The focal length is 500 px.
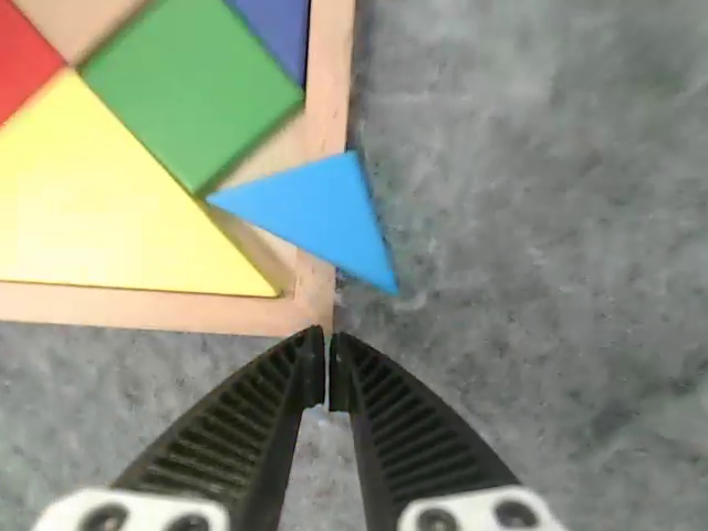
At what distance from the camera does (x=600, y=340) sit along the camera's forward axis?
0.461ft

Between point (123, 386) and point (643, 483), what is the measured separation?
0.151m

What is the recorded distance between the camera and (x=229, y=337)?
13.5 centimetres

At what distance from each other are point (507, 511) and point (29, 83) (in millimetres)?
134

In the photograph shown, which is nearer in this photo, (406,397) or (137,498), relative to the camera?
(137,498)

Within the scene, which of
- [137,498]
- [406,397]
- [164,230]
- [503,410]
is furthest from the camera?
[503,410]

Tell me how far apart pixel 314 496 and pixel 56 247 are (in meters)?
0.095

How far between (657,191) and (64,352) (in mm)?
163

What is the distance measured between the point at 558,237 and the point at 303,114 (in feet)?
0.244

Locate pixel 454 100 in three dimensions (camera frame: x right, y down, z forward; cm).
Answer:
(2.7, -4.0, 12.7)

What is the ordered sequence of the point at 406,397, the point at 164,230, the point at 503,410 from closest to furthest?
the point at 406,397 < the point at 164,230 < the point at 503,410

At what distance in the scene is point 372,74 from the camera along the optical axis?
12.6cm

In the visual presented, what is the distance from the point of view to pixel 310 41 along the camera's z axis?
0.120 metres

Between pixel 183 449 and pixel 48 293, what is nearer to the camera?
pixel 183 449

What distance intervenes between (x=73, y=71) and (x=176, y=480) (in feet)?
0.310

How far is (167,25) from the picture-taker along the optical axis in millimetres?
116

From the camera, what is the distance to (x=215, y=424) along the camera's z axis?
0.093 metres

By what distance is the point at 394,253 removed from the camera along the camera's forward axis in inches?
5.25

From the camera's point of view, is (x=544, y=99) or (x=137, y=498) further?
(x=544, y=99)

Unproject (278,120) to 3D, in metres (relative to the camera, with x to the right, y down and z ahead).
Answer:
(-0.017, -0.033, 0.120)

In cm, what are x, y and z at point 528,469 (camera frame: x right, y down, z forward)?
(5.2, 6.0, 14.5)

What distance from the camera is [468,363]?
13.9 cm

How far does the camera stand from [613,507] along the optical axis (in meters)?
0.148
